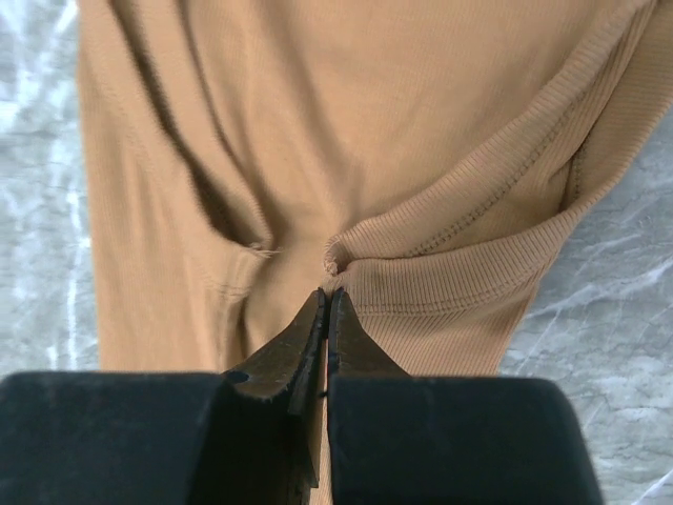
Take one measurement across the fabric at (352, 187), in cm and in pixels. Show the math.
Real span ≈ 20.9 cm
Edges: (88, 187), (611, 187)
Apparent span = 611 - 88 = 523 px
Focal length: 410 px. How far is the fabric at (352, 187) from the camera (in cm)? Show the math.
Distance = focal length * real span / apparent span = 410 * 20.9 / 523 = 16.4 cm
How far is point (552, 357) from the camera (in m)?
0.171
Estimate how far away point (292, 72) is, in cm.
14.8
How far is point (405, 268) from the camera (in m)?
0.157
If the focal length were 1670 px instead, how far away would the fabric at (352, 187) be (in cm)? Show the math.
Distance = focal length * real span / apparent span = 1670 * 20.9 / 523 = 66.7 cm
